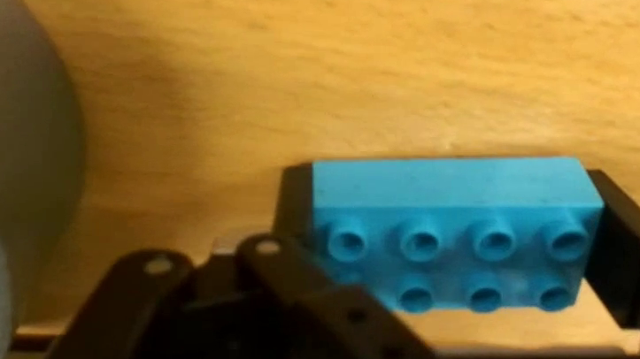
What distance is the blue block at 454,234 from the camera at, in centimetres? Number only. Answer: 14.4
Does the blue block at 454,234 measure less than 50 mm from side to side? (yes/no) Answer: yes
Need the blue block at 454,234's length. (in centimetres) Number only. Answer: 6.6
